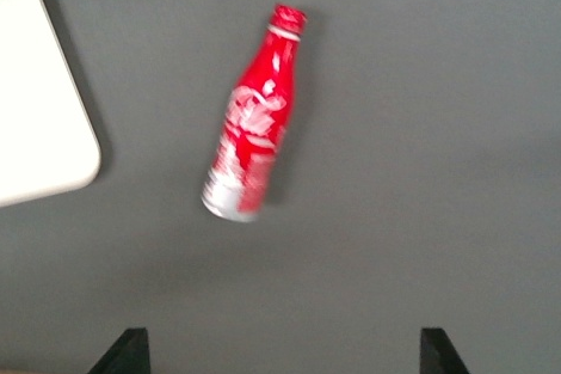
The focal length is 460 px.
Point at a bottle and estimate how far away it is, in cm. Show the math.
Pixel: (259, 109)
Edges: (225, 218), (289, 8)
Apparent span = √((289 − 225)² + (218 − 8)²) = 220 px
Real span ≈ 18.5 cm
Distance from the camera = focal length × real span / apparent span = 460 × 18.5 / 220 = 38.7 cm
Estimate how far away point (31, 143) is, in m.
0.431
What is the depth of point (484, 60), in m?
0.413
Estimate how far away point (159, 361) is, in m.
0.513
